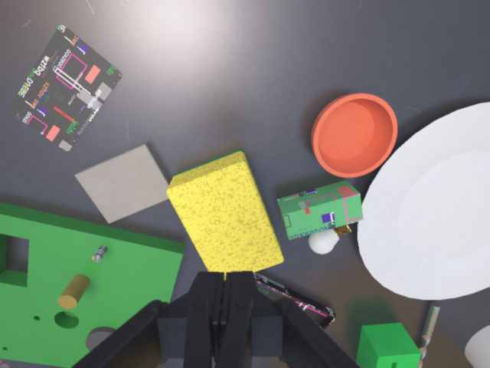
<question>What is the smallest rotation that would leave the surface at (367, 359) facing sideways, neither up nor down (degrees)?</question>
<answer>~0°</answer>
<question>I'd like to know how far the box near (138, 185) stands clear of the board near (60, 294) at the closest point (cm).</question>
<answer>~1.0 centimeters</answer>
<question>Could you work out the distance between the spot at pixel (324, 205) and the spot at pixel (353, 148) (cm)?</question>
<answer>~6.2 centimeters</answer>
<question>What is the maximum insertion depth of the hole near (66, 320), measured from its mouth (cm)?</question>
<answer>~1.6 centimeters</answer>
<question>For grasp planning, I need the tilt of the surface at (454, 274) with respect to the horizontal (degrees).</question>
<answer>~13°</answer>
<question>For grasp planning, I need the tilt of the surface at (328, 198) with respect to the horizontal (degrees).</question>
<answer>~89°</answer>
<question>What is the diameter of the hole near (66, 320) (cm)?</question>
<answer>~2.5 centimeters</answer>
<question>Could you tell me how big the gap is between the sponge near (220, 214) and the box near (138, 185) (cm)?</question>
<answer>~0.4 centimeters</answer>
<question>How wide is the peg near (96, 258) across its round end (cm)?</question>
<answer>~0.8 centimeters</answer>
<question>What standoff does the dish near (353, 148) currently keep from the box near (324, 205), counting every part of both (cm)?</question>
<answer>~1.3 centimeters</answer>
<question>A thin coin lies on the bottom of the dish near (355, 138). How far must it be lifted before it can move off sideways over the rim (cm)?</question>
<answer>~2.2 centimeters</answer>
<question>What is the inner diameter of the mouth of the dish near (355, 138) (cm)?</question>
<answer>~6.3 centimeters</answer>
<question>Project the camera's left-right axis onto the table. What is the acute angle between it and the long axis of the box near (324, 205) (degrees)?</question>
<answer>~16°</answer>
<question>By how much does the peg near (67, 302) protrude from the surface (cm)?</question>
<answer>~2.8 centimeters</answer>
